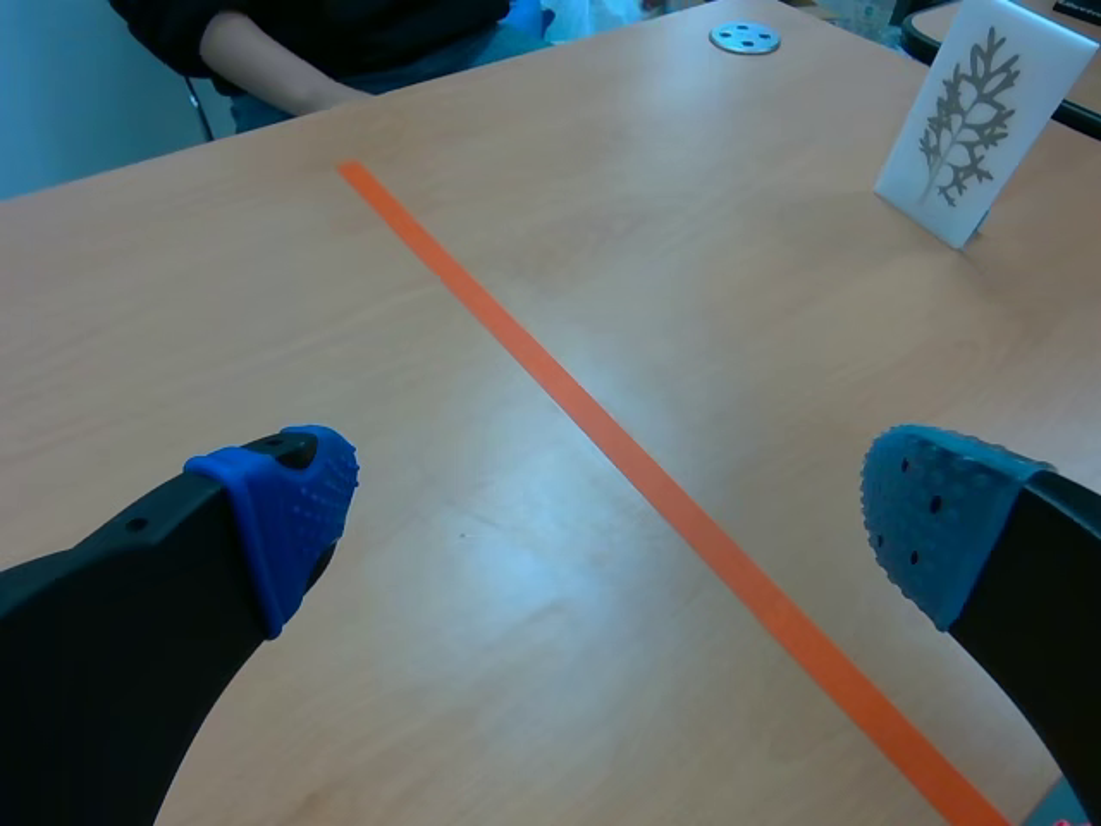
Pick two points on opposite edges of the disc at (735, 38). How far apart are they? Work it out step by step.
Actual span ≈ 7.8 cm
Edge pixels: (709, 38), (780, 38)
Apparent span = 780 - 709 = 71 px
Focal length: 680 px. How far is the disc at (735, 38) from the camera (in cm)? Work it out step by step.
Distance = focal length · actual span / apparent span = 680 · 7.8 / 71 = 74.7 cm
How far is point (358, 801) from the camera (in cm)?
26.7
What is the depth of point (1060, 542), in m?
0.08
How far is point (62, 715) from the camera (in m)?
0.06
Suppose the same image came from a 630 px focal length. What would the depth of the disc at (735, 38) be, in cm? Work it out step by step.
Distance = focal length · actual span / apparent span = 630 · 7.8 / 71 = 69.2 cm
